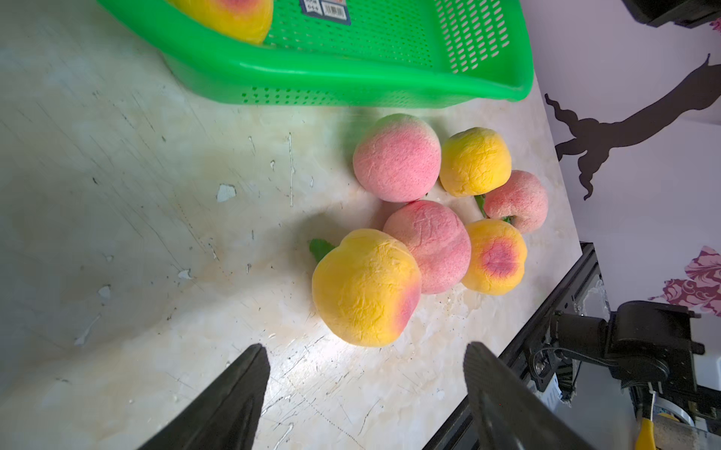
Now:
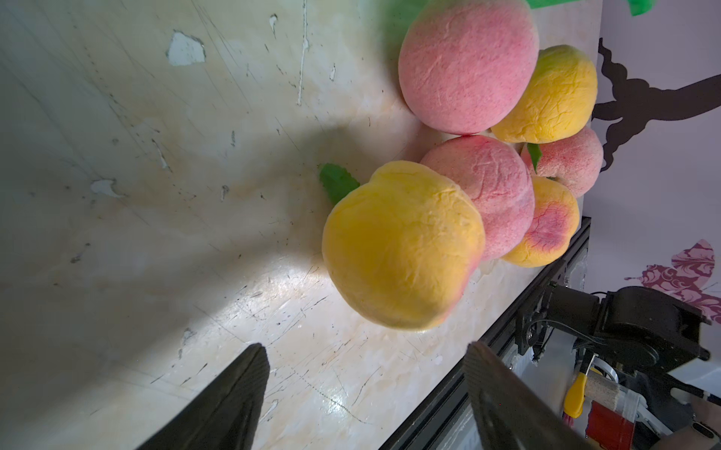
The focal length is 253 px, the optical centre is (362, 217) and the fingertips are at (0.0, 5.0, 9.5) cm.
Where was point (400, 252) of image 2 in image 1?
[352, 286]
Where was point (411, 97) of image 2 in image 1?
[366, 186]
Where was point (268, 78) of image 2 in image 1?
[271, 195]
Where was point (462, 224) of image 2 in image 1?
[394, 263]
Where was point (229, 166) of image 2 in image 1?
[251, 251]
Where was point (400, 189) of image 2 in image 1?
[353, 248]
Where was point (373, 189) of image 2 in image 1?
[337, 251]
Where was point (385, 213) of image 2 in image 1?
[341, 264]
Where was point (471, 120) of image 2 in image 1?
[406, 193]
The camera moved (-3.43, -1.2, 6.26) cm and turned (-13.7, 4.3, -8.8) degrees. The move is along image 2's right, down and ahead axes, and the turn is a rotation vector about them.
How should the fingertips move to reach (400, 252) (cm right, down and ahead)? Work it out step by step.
Match in image 1: (352, 286)
Lens distortion: small
With the camera's turn undone = (352, 286) rotated by (13.7, -4.3, 8.8) degrees = (328, 221)
Parallax in x = 328 - 400 = -72 px
Pixels from centre = 328 - 362 = -34 px
Depth = (focal length * move right - pixels from centre * move ahead) / parallax = (253 * (-3.43) - (-34) * 6.26) / (-72) = (-867.79 - (-212.84)) / (-72) = -654.95 / (-72) = 9.1 cm
Right of the camera = (x - centre x) * depth / focal length = (400 - 362) * 9.1 / 253 = 1.4 cm
Down from the camera = (y - centre y) * depth / focal length = (252 - 217) * 9.1 / 253 = 1.3 cm
From the fingertips = (right, down, depth) - fingertips = (1.4, 1.3, 9.1) - (0.0, 5.0, 9.5) = (1.4, -3.7, -0.4) cm
Would the fingertips close on that exact spot? no
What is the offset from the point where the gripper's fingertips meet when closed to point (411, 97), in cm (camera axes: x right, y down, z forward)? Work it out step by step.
Match in image 1: (366, 186)
Lens distortion: small
With the camera's turn undone = (366, 186) rotated by (13.7, -4.3, 8.8) degrees = (356, 121)
Parallax in x = 356 - 411 = -55 px
Pixels from centre = 356 - 362 = -6 px
Depth = (focal length * move right - pixels from centre * move ahead) / parallax = (253 * (-3.43) - (-6) * 6.26) / (-55) = (-867.79 - (-37.56)) / (-55) = -830.23 / (-55) = 15.1 cm
Right of the camera ~ 3.0 cm
Down from the camera ~ -6.7 cm
From the fingertips = (right, down, depth) - fingertips = (3.0, -6.7, 15.1) - (0.0, 5.0, 9.5) = (3.0, -11.7, 5.6) cm
Would the fingertips close on that exact spot? no
